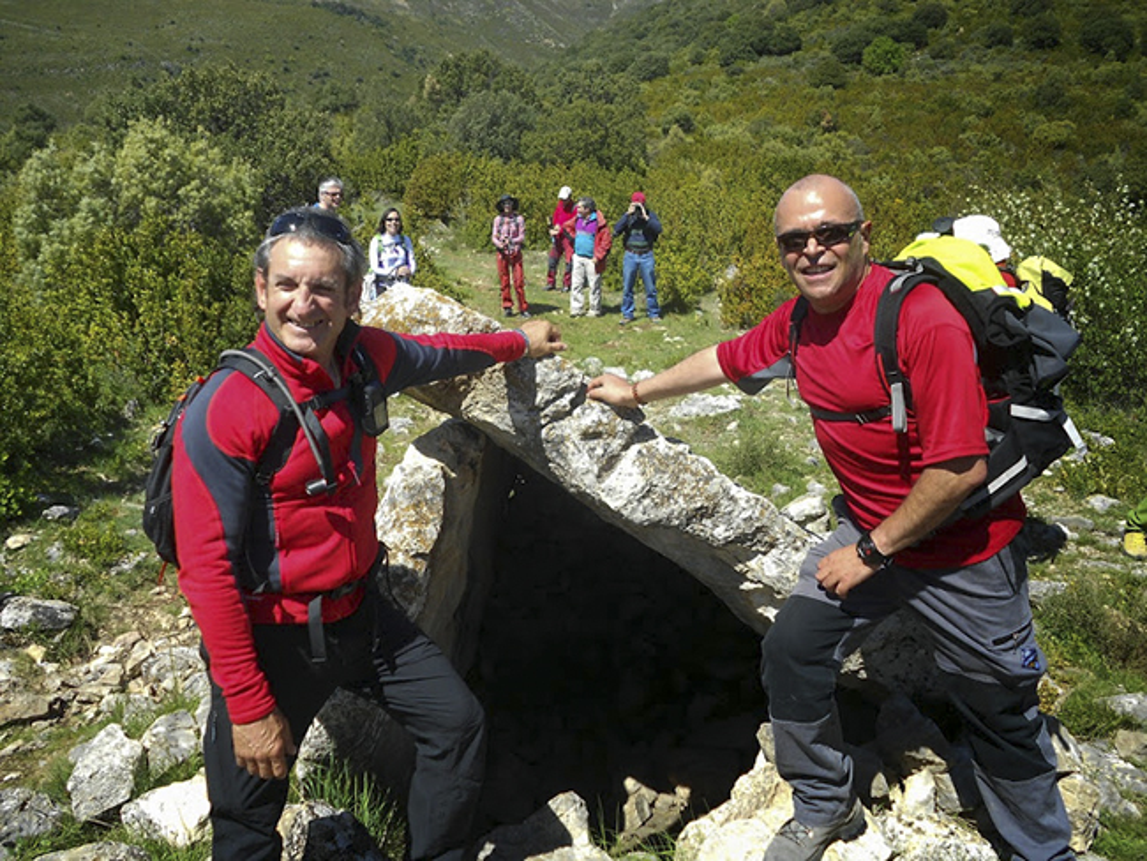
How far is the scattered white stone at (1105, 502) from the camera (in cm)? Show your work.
Edges: (1087, 497), (1117, 507)
Physical span: about 31.7 cm
Span in the image = sqrt((1117 - 1087)^2 + (507 - 497)^2) = 32 px
Focal length: about 720 px
Distance from the camera = focal length * physical span / span in the image = 720 * 31.7 / 32 = 713.2 cm
